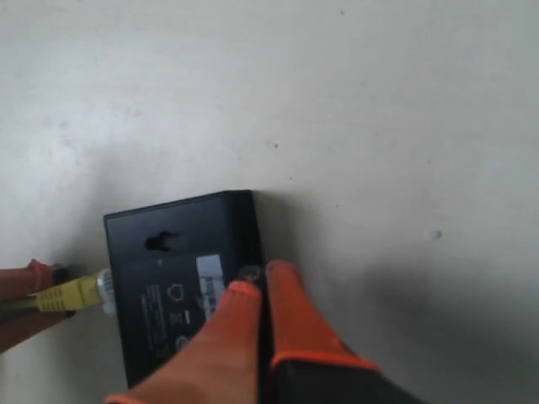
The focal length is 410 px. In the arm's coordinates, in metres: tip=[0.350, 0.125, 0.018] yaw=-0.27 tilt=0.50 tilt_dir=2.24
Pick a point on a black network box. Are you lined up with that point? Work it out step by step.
Black network box: pixel (177, 252)
Spot straight below the gripper: (303, 266)
Gap right in the picture: about -0.035 m
Gap up in the picture: about 0.007 m
Picture right, in the arm's axes = (cos(yaw), sin(yaw)) = (cos(-0.27), sin(-0.27)) = (0.964, -0.267)
Picture up, in the arm's axes = (-sin(yaw), cos(yaw)) = (0.267, 0.964)
Move = gap right * picture right + gap up * picture up = -0.035 * (0.964, -0.267) + 0.007 * (0.267, 0.964) = (-0.032, 0.016) m
New position = tip + move = (0.350, 0.125) + (-0.032, 0.016) = (0.318, 0.141) m
Length of the move = sqrt((-0.032)^2 + 0.016^2) = 0.036 m
Lined up (within 0.02 m)? 0.036 >= 0.02, so no
